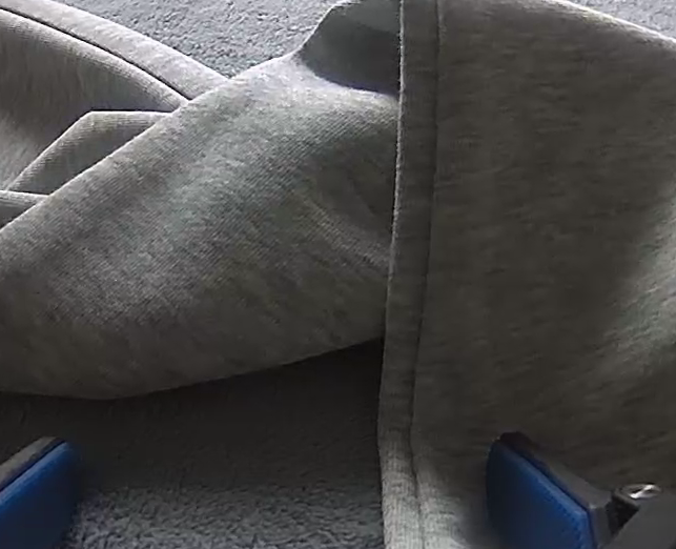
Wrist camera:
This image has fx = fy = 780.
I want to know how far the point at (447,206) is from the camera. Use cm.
15.8 cm.
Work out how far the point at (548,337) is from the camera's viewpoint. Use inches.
6.1 in.
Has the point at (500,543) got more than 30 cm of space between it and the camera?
No.
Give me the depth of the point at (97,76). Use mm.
236 mm.
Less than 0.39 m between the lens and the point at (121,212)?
Yes.
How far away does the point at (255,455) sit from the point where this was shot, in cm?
16.0 cm.
